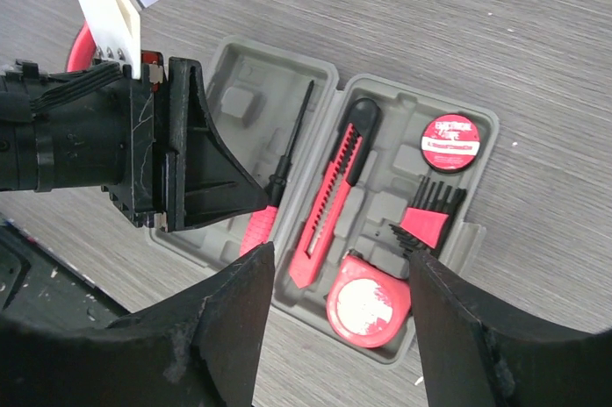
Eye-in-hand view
the round red roll measured width: 4.2 centimetres
direct distance the tape measure located at (x=369, y=303)–the round red roll located at (x=450, y=143): 13.2 centimetres
the round red roll z-depth: 27.8 centimetres
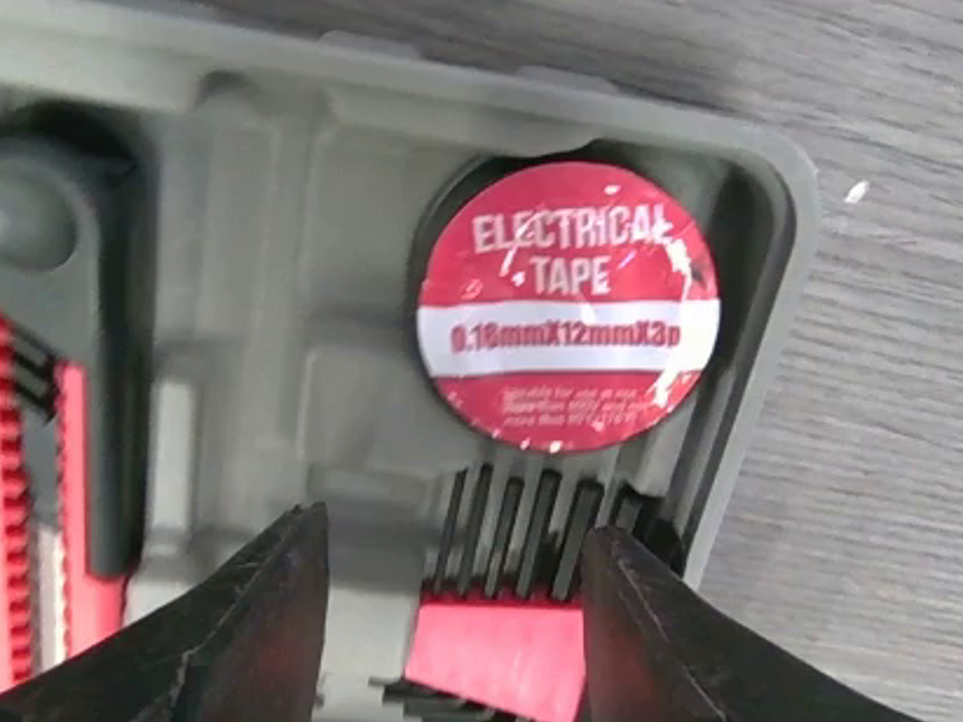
the tape roll measured width: 4.1 centimetres
the tape roll z-depth: 13.7 centimetres
